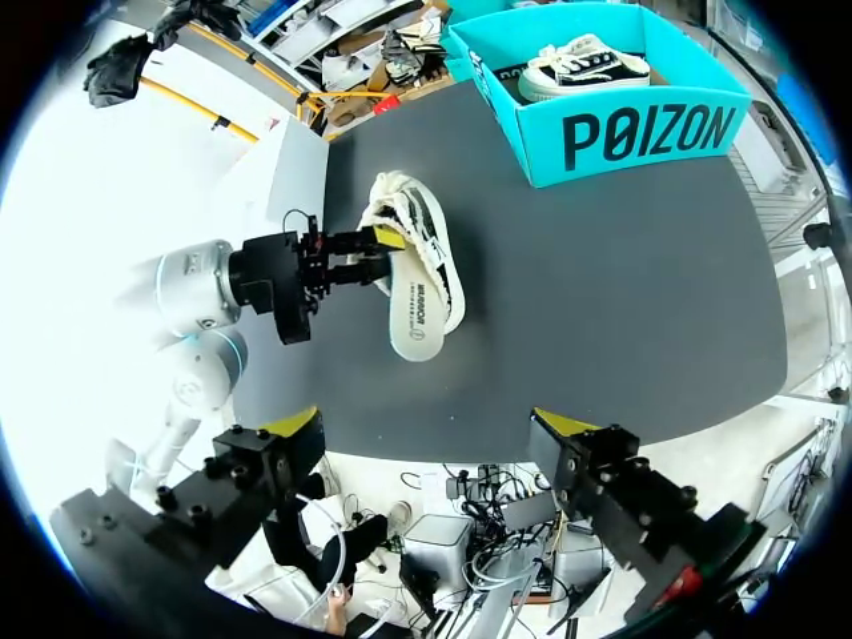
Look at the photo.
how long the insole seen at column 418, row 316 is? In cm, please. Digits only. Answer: 12.1
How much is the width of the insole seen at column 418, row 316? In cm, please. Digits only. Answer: 5.5
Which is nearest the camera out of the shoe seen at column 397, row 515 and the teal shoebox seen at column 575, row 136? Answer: teal shoebox
